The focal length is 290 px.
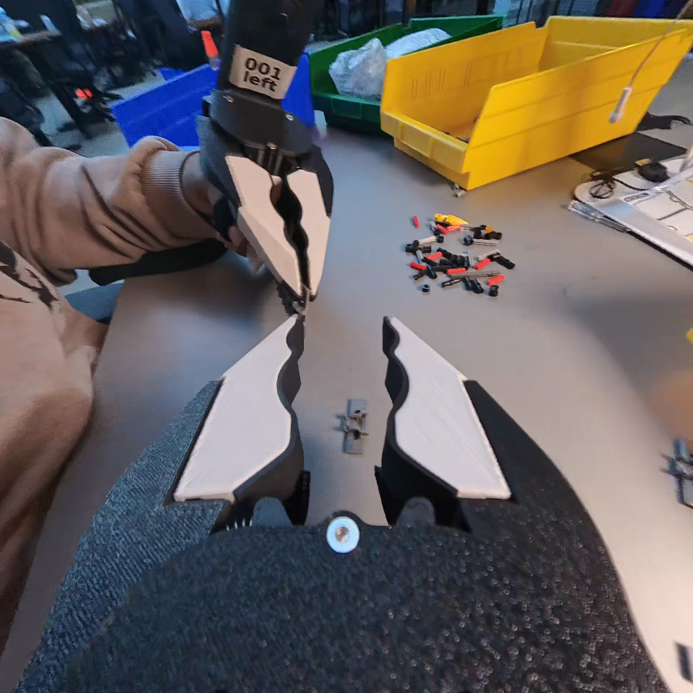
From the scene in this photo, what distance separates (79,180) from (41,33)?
460.4 centimetres

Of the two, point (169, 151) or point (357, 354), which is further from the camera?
point (169, 151)

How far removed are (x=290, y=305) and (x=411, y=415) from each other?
0.131 metres

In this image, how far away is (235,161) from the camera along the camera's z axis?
18.8 cm

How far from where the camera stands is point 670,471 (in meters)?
0.157

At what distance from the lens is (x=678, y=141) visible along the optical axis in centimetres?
37.1

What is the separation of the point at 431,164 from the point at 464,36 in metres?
0.249

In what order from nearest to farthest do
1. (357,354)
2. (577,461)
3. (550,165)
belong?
1. (577,461)
2. (357,354)
3. (550,165)

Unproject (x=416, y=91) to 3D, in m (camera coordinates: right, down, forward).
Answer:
(0.103, -0.378, 0.430)

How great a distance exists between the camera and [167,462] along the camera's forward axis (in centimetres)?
6.8

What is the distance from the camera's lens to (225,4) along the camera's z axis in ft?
6.045

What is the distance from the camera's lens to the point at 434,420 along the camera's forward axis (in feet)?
0.260

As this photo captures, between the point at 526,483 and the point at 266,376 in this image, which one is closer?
the point at 526,483

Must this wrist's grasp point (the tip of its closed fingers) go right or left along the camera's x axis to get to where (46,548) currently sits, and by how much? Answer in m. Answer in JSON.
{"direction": "left", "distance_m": 0.179}

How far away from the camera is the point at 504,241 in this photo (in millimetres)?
295

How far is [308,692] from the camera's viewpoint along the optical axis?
1.44 inches

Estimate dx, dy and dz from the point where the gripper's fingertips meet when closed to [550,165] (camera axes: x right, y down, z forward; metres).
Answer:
(0.264, -0.219, 0.223)

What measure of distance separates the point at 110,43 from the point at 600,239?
19.871 feet

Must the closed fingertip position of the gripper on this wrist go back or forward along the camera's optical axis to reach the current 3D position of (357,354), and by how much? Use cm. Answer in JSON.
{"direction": "forward", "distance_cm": 7.9}

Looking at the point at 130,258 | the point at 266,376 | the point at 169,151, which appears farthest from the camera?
the point at 130,258

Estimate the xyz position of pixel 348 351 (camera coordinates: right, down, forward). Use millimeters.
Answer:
(1, 4, 235)

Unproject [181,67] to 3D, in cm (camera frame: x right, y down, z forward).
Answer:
(-132.2, -224.1, 233.3)

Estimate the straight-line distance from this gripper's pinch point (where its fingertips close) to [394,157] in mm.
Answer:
414

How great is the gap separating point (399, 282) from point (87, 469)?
11.12 inches

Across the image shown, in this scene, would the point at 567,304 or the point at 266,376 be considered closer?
the point at 266,376

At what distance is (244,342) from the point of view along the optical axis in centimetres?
25.5

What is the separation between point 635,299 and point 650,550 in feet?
0.600
